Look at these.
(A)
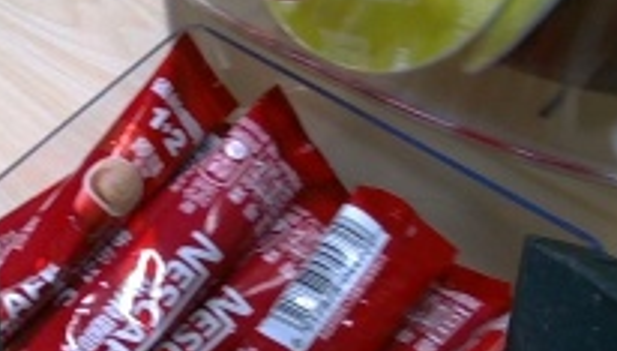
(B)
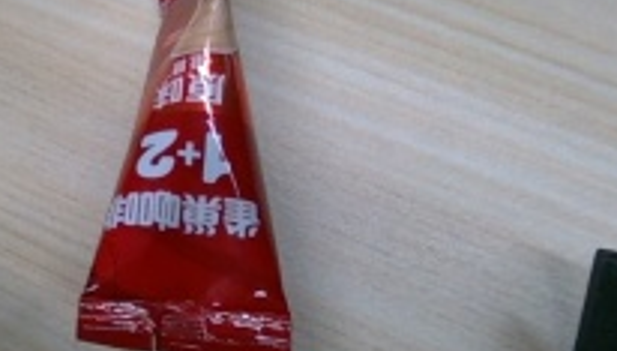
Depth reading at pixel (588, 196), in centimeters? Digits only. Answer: 12
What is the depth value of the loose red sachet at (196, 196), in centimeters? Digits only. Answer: 9
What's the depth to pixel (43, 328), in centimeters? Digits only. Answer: 9
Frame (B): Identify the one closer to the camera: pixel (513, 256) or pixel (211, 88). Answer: pixel (211, 88)
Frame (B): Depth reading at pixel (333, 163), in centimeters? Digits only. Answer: 11
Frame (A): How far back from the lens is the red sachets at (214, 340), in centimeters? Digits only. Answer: 14
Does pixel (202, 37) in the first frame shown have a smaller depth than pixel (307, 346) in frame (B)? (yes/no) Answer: no
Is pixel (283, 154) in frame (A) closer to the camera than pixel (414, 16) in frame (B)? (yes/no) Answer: no
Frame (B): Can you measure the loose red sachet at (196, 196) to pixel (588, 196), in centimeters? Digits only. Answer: 7
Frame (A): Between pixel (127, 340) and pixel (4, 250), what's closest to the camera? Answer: pixel (127, 340)
